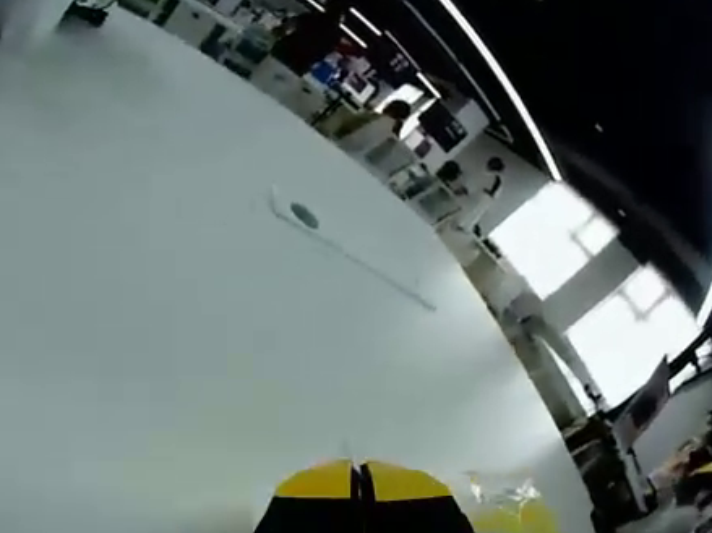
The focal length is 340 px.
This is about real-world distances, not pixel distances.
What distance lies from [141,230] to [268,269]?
0.343 feet

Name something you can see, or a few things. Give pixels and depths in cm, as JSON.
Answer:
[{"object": "yellow block", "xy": [514, 527], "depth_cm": 17.5}, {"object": "small round table port", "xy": [305, 213], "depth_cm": 40.0}]

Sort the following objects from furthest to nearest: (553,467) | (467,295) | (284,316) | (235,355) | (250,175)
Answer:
(467,295), (553,467), (250,175), (284,316), (235,355)

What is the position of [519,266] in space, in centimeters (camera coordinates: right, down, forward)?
(257.4, -4.4, 498.0)

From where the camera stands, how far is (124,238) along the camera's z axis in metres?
0.166

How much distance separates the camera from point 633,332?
352.2 cm

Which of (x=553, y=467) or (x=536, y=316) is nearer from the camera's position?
(x=553, y=467)

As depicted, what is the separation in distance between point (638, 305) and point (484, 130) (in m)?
4.522

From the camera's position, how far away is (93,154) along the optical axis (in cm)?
18.6

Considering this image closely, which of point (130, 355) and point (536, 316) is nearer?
point (130, 355)

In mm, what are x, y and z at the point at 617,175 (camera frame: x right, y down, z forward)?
(3394, -1301, 3436)

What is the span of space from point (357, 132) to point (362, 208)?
210.7 centimetres

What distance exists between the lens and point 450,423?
0.963 ft

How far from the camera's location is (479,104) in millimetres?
5911

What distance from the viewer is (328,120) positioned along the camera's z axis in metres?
2.943

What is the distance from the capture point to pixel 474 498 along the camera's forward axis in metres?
0.229

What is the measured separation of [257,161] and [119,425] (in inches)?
14.25

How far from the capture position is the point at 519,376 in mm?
670
